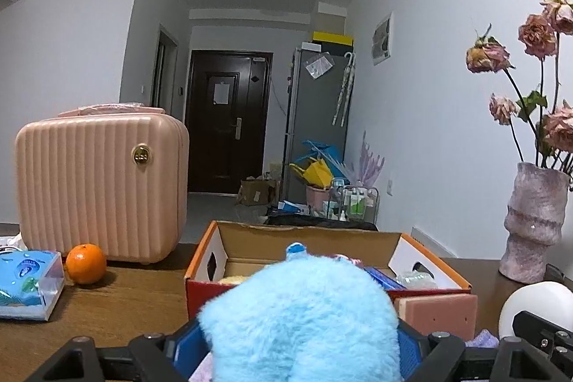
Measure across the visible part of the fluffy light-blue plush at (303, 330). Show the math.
Physical span ≈ 7.3 cm
Edges: (200, 329), (398, 332)
Span in the image = √((398 − 200)² + (332 − 329)²) = 198 px
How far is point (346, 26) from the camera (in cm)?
302.3
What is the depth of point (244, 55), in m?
4.153
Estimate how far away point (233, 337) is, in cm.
10.7
